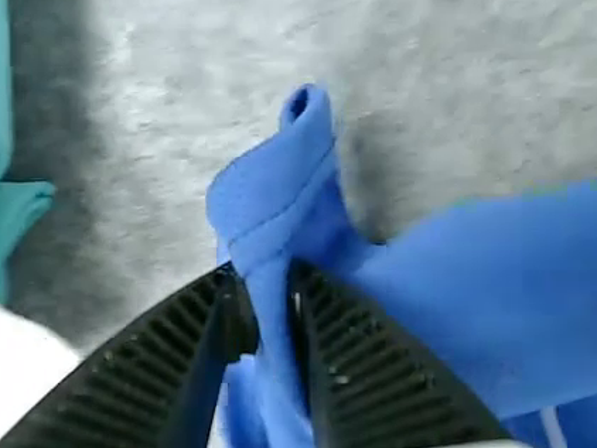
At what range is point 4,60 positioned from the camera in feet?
0.462

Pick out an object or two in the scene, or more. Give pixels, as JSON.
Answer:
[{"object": "blue shirt", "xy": [283, 181]}]

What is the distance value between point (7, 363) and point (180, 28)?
8.8cm

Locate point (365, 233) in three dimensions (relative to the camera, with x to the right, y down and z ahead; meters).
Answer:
(0.018, 0.003, 0.178)

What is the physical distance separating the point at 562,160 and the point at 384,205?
1.91 inches

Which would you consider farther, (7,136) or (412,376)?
(7,136)

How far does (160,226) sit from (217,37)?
54 mm

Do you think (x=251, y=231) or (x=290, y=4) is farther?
(x=290, y=4)

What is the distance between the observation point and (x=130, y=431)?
0.289 feet

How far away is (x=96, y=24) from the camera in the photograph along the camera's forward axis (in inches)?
6.25

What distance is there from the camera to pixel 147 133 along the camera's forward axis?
16.8cm

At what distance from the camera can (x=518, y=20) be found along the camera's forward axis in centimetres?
16.2

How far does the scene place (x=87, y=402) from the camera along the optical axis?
92 millimetres

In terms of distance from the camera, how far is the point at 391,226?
17.8cm

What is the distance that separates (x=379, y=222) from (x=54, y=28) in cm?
9.9

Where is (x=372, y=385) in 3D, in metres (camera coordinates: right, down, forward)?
(0.011, 0.023, 0.096)

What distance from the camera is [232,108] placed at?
0.548ft

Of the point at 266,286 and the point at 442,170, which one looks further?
the point at 442,170
